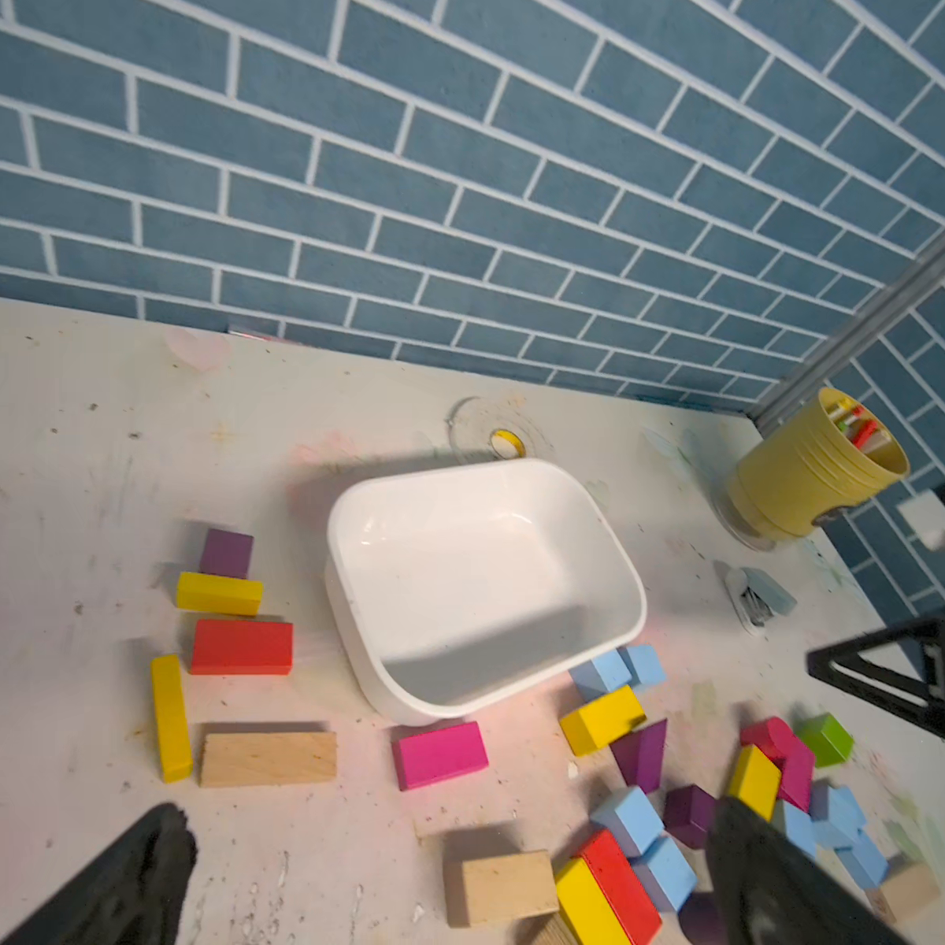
- Pushed sideways the long way to the frame's border, which border does the blue brick at 181,120 hit, left or right?
- right
- If the pink brick at 439,756 were packed so it is in the same image column as the blue brick at 181,120, would that mean pushing it left?
- yes
